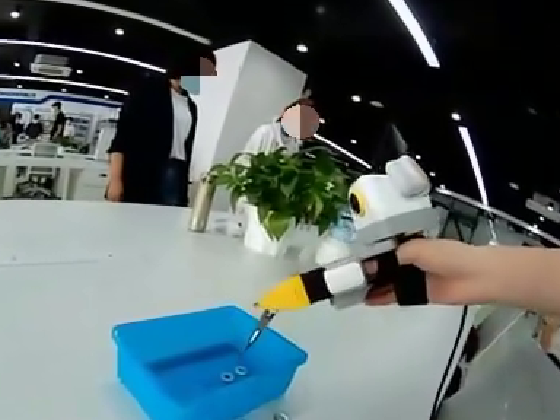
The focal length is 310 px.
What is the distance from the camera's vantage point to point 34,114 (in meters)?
4.04

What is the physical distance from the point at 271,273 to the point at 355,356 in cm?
33.3

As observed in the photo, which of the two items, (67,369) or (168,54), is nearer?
(67,369)

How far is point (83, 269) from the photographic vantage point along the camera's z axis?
44.7 centimetres

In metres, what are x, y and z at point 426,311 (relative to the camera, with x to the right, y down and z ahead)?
(0.440, 0.276, 0.800)

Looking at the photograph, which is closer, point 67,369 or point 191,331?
point 67,369

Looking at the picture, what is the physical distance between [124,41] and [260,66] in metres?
2.26

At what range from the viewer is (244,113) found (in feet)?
10.99

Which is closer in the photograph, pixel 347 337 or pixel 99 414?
pixel 99 414

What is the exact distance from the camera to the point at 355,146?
508.3 cm

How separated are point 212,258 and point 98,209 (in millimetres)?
494

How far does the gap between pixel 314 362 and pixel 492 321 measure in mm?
1175

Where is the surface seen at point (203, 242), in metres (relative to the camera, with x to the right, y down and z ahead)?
(-0.209, 0.086, 0.820)

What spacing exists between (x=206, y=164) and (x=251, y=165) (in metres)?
2.57

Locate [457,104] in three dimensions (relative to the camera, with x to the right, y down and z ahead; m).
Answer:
(2.059, -1.374, 3.075)

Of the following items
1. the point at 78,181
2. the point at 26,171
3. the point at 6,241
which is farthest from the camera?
the point at 26,171

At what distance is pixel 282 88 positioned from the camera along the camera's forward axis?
3598mm

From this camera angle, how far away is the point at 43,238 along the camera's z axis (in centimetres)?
52.0

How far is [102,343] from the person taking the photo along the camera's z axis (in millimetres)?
281

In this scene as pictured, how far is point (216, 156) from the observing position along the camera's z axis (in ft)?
10.71

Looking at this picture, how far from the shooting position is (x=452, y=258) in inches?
9.34

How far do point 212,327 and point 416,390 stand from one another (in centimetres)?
31.4

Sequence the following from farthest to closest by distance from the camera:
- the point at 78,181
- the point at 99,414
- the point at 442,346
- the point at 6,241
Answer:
the point at 78,181, the point at 442,346, the point at 6,241, the point at 99,414
